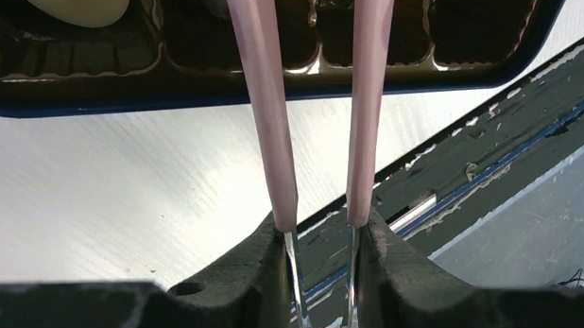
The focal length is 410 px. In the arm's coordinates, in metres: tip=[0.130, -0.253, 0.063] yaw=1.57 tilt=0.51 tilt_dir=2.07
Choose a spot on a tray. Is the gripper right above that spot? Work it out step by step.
Tray: at (15, 63)
Going straight down, the gripper lands at: (269, 128)
Error right in the picture ≈ -0.071 m
Error up in the picture ≈ 0.067 m
Picture right, in the arm's axes = (cos(yaw), sin(yaw)) = (cos(1.57), sin(1.57)) = (0.001, 1.000)
Picture up, in the arm's axes = (-sin(yaw), cos(yaw)) = (-1.000, 0.001)
Move = error right × picture right + error up × picture up = -0.071 × (0.001, 1.000) + 0.067 × (-1.000, 0.001) = (-0.067, -0.071) m
New position = tip + move = (0.130, -0.253) + (-0.067, -0.071) = (0.063, -0.324) m
Length of the move = √((-0.067)² + (-0.071)²) = 0.098 m
Lined up (within 0.02 m)? 0.098 ≥ 0.02, so no
